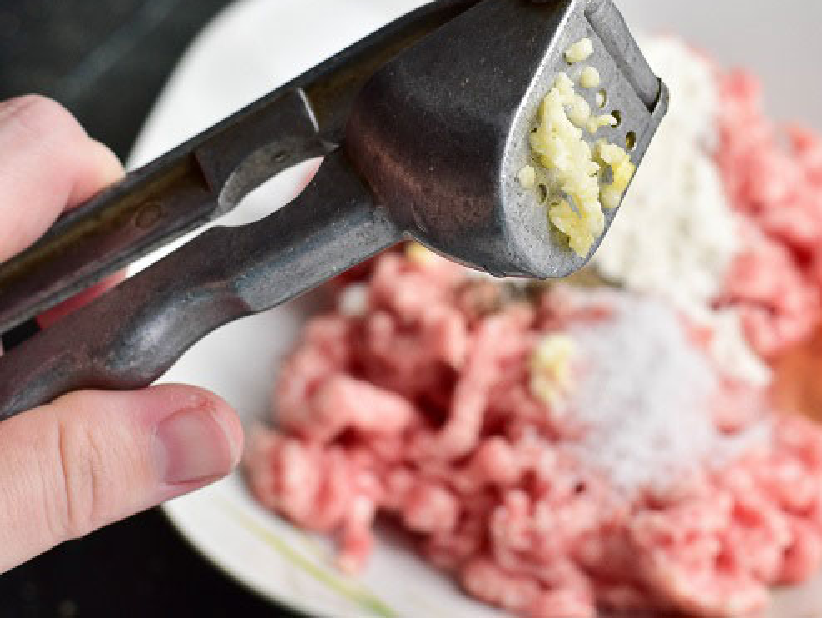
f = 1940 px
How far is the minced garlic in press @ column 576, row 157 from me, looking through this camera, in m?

about 0.262 m

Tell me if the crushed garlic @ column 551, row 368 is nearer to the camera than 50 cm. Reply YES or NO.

YES

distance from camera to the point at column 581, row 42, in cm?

about 26.1 cm

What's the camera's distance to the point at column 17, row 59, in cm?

about 44.4 cm

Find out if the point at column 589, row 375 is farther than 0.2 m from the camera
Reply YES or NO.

YES

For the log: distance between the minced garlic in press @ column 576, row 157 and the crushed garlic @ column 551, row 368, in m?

about 0.101 m

